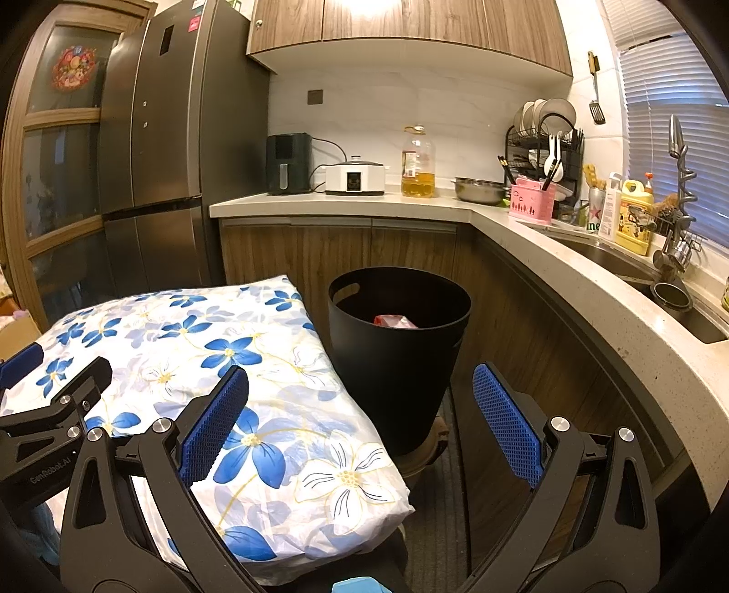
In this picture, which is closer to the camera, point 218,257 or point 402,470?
point 402,470

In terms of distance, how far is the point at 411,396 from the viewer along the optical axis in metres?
0.378

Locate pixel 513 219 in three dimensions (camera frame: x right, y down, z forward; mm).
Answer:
(456, -210, 722)

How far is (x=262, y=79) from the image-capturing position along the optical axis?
3.578 ft

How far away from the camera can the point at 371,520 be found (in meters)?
0.177

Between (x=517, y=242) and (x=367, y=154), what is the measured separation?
42.18 inches

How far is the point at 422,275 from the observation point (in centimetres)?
50.8

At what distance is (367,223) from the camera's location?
928 millimetres

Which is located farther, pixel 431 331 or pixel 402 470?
pixel 402 470

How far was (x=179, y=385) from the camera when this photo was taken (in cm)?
29.4

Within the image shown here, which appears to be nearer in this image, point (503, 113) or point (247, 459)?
point (247, 459)

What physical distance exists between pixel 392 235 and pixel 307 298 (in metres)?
0.405

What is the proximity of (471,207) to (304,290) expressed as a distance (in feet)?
2.279

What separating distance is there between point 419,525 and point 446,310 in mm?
687

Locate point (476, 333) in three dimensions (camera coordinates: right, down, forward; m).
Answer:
(0.362, 0.136, 0.806)

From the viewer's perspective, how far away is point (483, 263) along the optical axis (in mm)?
786

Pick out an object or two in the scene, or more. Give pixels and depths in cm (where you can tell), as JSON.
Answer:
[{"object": "wooden counter", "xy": [364, 205], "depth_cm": 89.0}, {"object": "sink", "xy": [638, 273]}]

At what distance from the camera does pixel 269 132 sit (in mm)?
1314
